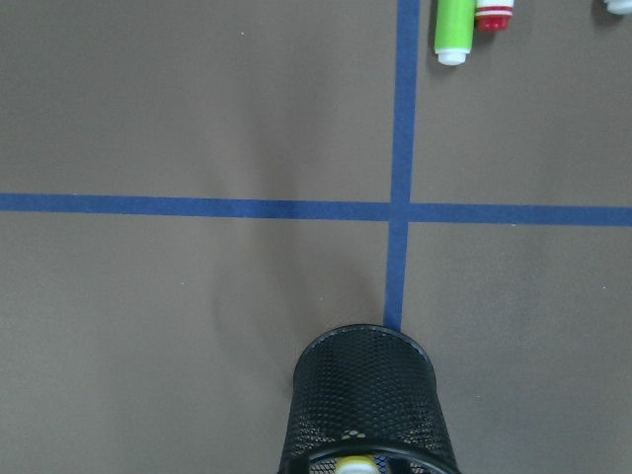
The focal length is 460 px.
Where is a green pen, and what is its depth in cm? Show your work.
Position in the image: (448, 51)
Opposite edges: (435, 30), (473, 33)
Size in the image = √((473 − 435)² + (33 − 30)²) = 38 px
Physical size ≈ 1.6 cm
Distance = focal length × physical size / size in the image = 460 × 1.6 / 38 = 19.4 cm
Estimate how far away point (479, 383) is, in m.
0.264
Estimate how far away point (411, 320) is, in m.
0.254
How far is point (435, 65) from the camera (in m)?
0.213
